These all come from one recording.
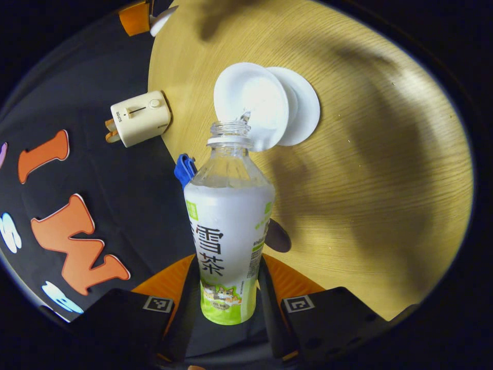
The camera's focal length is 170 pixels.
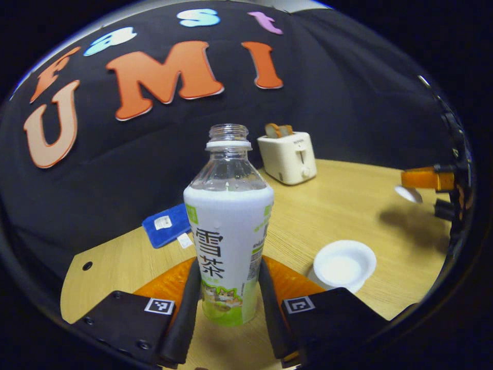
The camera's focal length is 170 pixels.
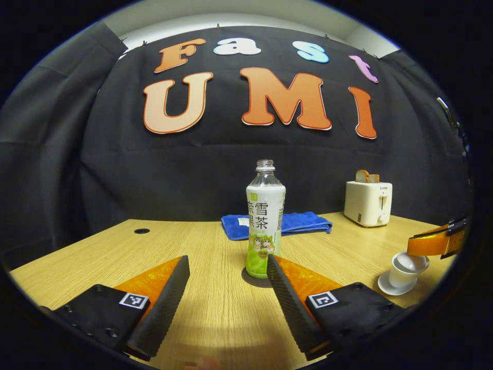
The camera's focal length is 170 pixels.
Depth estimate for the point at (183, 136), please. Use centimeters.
Approx. 50.4 centimeters.

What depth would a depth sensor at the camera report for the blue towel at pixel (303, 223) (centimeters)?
Approx. 45.5 centimeters.

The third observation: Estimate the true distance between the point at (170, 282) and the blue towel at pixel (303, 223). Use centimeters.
Approx. 43.1 centimeters.

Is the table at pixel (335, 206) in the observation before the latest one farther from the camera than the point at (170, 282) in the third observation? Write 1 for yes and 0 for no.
1

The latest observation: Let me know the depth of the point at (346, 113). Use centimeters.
Approx. 52.5 centimeters.

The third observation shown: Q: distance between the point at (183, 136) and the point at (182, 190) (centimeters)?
Approx. 21.1 centimeters.

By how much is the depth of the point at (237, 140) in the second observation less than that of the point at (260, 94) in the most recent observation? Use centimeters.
41.5 centimeters.

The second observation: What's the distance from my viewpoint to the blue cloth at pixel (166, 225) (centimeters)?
Approx. 40.4 centimeters.

